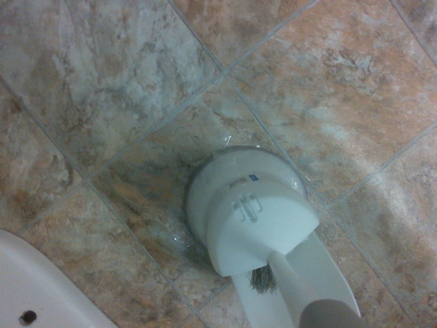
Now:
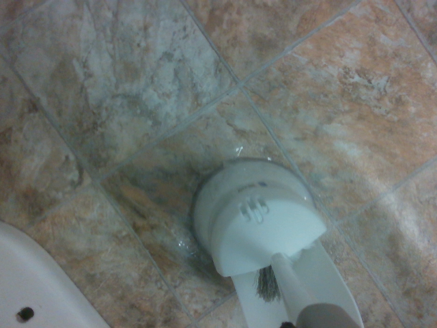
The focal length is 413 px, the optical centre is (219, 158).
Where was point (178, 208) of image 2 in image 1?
[171, 201]
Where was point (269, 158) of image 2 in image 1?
[258, 146]
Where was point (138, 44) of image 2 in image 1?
[119, 36]
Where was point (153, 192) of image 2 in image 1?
[144, 186]
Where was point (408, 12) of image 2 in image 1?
out of view
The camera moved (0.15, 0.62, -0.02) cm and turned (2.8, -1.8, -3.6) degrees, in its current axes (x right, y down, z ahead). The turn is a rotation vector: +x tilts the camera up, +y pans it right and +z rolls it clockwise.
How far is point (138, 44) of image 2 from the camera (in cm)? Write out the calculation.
Same point in image 1: (119, 36)
Lens distortion: small
Without the rotation = (119, 36) rotated by (-2.8, 1.8, 3.6) degrees = (141, 53)
Parallax in y = 53 - 44 = 9 px, too small to triangulate
Depth ≈ 24.4 cm
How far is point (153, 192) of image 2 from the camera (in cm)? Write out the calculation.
Same point in image 1: (144, 186)
Lens distortion: small
Without the rotation = (144, 186) rotated by (-2.8, 1.8, 3.6) degrees = (155, 202)
Parallax in y = 202 - 192 = 10 px
Pixels from centre = 202 - 158 = 44 px
Depth = (focal length · move down - pixels from centre · move ahead) / parallax = (413 · 0.62 - 44 · (-0.02)) / 10 = (256.06 - (-0.88)) / 10 = 256.94 / 10 = 25.7 cm
